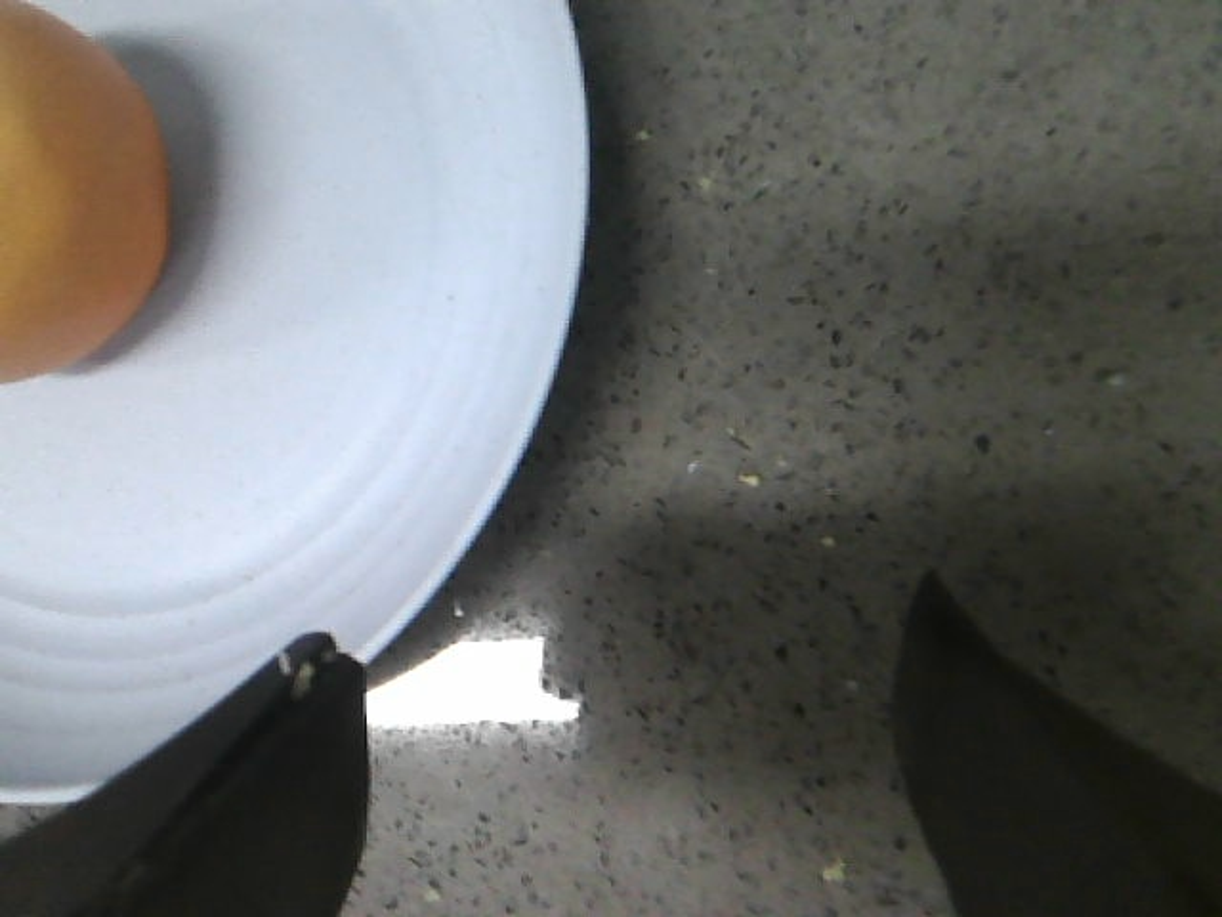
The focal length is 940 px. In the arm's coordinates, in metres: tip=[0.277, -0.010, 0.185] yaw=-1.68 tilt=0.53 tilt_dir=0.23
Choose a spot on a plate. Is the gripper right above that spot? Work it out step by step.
Plate: pixel (281, 457)
Where the gripper would land: (698, 645)
Offset right in the image ~ -0.088 m
Offset up in the image ~ 0.041 m
Image right, in the arm's axes = (cos(yaw), sin(yaw)) = (cos(-1.68), sin(-1.68)) = (-0.109, -0.994)
Image up, in the arm's axes = (-sin(yaw), cos(yaw)) = (0.994, -0.109)
Move = offset right * image right + offset up * image up = -0.088 * (-0.109, -0.994) + 0.041 * (0.994, -0.109) = (0.050, 0.083) m
Target = tip + move = (0.277, -0.010) + (0.050, 0.083) = (0.327, 0.073) m
Distance to move = sqrt(0.050**2 + 0.083**2) = 0.097 m
Lined up (within 0.02 m)? 0.097 >= 0.02, so no
